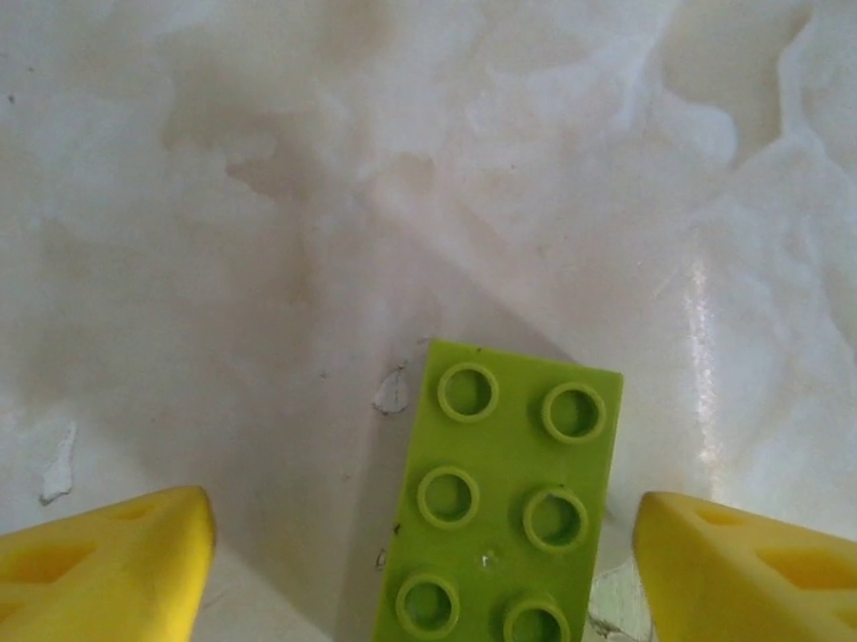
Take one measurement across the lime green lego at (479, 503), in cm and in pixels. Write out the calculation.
Actual span ≈ 3.0 cm
Endpoints: (403, 490), (598, 525)
Span in pixels = √((598 - 403)² + (525 - 490)²) = 198 px
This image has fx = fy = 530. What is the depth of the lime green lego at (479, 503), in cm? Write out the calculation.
Depth = focal length × actual span / span in pixels = 530 × 3.0 / 198 = 8.0 cm
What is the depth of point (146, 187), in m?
0.12
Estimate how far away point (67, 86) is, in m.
0.12
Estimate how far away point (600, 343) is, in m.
0.10
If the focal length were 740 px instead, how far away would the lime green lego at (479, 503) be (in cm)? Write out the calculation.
Depth = focal length × actual span / span in pixels = 740 × 3.0 / 198 = 11.2 cm
